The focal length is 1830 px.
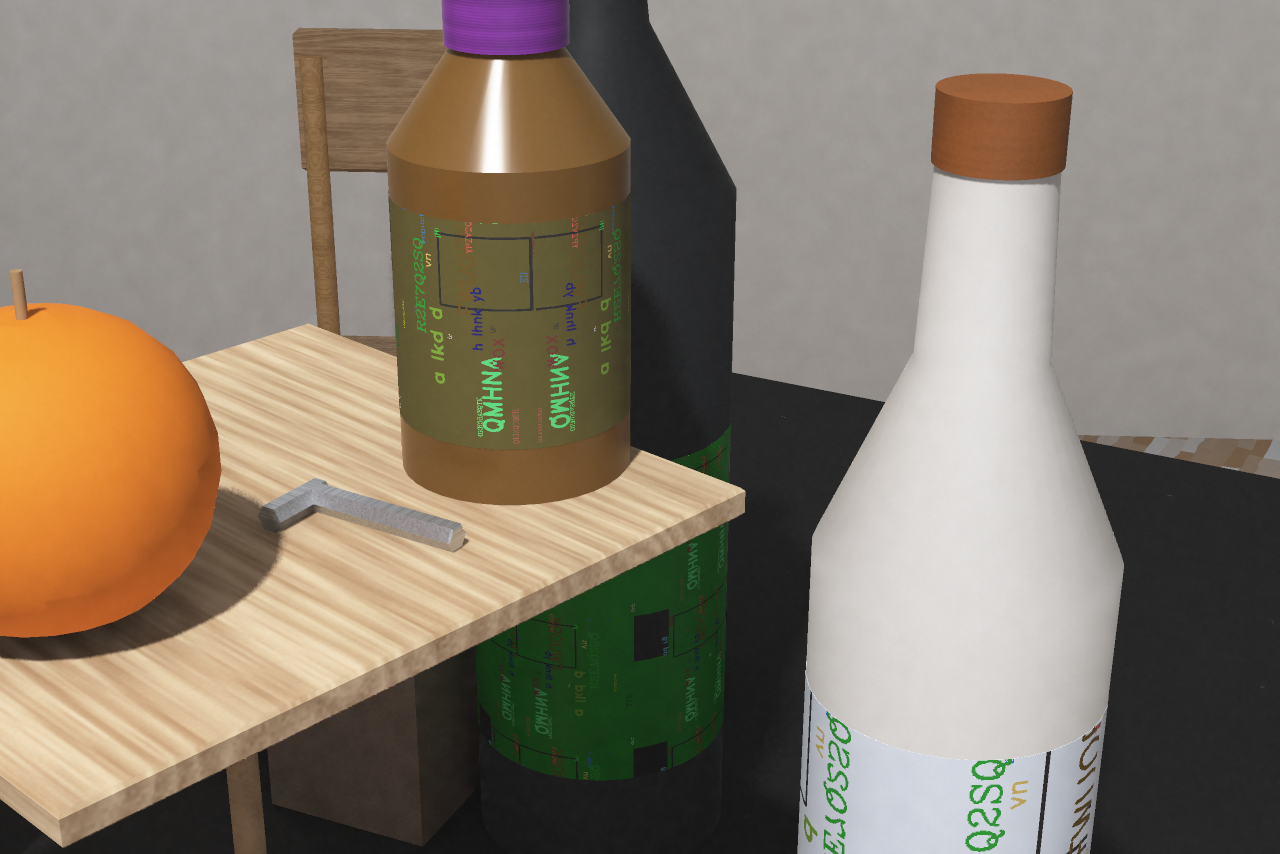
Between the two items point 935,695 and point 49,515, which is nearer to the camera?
point 49,515

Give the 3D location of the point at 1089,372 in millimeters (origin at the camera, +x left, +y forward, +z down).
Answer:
(-778, 3166, -94)

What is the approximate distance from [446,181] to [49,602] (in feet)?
0.427

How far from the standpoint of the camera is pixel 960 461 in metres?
0.418

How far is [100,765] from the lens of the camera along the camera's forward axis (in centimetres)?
34.5

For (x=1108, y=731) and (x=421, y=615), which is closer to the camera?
(x=421, y=615)

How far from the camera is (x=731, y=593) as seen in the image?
0.821 meters

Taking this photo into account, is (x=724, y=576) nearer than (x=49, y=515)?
No

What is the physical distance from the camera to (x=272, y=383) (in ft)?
1.718

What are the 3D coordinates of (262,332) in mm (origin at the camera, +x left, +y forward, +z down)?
(664, 3219, -166)

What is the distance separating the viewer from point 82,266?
318.8cm

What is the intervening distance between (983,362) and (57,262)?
117.80 inches

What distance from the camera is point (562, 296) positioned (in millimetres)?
432

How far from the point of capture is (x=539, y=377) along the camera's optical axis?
438mm

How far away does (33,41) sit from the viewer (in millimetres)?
3037

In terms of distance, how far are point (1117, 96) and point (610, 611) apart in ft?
8.473

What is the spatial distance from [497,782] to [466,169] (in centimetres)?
28.6
